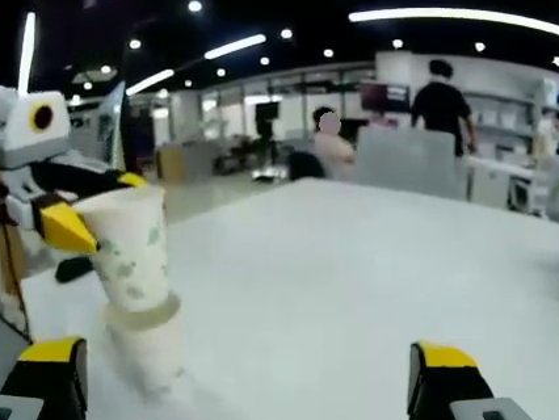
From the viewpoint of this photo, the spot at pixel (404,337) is 0.31 metres away.
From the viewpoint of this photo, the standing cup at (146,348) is 0.18 metres away.
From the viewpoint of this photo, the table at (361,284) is 0.44 metres away.
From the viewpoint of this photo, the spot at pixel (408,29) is 3.70 metres away.
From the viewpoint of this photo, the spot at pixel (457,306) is 0.35 metres away.
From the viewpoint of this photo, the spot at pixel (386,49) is 4.36 metres away.
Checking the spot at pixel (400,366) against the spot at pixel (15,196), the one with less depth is the spot at pixel (15,196).
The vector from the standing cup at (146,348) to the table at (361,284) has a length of 0.35 metres.
